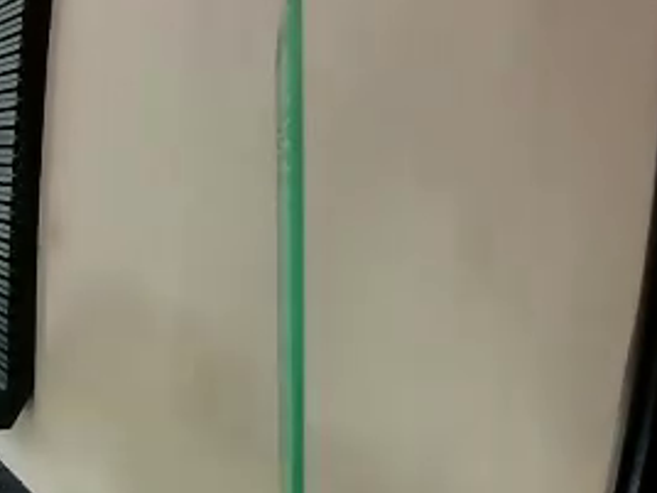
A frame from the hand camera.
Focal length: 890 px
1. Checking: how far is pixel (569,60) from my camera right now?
Around 287 millimetres
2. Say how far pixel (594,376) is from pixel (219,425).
Around 248 millimetres
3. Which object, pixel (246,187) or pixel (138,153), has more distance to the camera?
Pixel (138,153)
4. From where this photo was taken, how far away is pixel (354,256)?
Around 380 millimetres
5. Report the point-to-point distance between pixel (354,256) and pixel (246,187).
Around 94 millimetres
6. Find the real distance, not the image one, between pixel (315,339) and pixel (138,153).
Around 217 millimetres
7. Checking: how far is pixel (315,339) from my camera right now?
Around 399 millimetres
